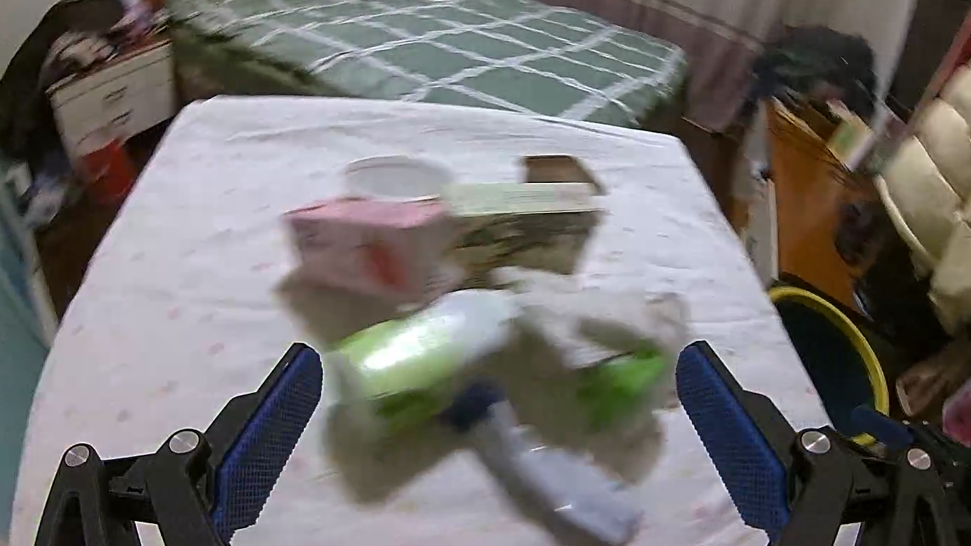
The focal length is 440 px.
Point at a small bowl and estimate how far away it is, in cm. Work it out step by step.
Location: (400, 179)
Opposite edges: (344, 179), (453, 179)
Apparent size = 453 - 344 = 109 px
True size: about 8.9 cm
Distance = focal length * true size / apparent size = 440 * 8.9 / 109 = 35.9 cm
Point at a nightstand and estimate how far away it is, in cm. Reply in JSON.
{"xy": [127, 95], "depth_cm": 130.7}
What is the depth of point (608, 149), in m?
0.522
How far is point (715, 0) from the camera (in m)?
2.434
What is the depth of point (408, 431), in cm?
23.2
